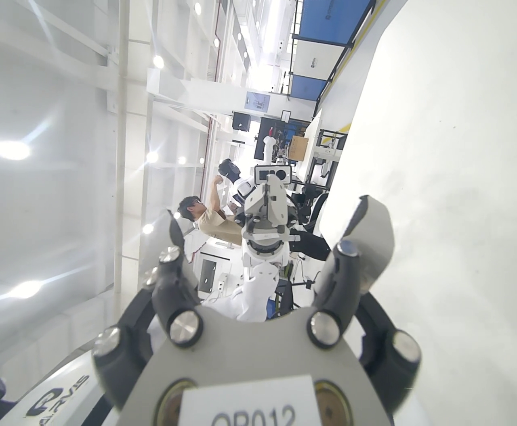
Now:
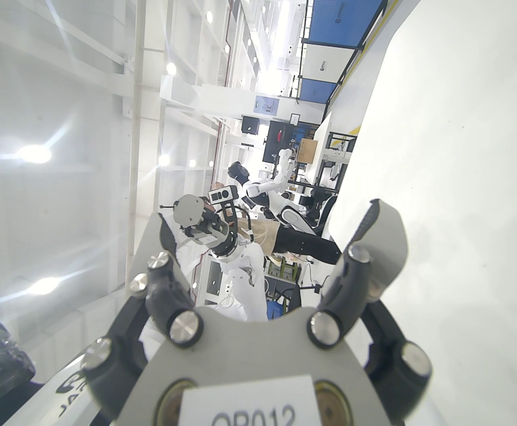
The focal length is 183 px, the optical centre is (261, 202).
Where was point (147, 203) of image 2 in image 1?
[135, 201]
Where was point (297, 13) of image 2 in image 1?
[287, 8]
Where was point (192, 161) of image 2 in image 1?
[181, 157]
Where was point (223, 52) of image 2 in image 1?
[213, 45]
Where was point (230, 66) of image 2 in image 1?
[220, 60]
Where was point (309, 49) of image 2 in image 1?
[300, 45]
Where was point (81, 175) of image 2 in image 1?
[64, 173]
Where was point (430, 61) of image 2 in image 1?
[422, 59]
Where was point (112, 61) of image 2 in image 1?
[95, 52]
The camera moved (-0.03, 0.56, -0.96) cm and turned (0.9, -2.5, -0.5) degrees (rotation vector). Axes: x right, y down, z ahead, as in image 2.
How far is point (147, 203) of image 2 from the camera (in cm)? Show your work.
In image 1: (135, 201)
Lens distortion: small
Without the rotation = (135, 201) rotated by (-0.9, 2.5, 0.5) degrees = (146, 203)
Parallax in x = 146 - 147 = -1 px, too small to triangulate
Estimated depth ~ 359.5 cm
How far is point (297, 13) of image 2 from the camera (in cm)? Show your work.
In image 1: (287, 8)
Lens distortion: small
Without the rotation = (287, 8) rotated by (-0.9, 2.5, 0.5) degrees = (296, 13)
Parallax in x = 296 - 297 = -1 px, too small to triangulate
Estimated depth ~ 458.4 cm
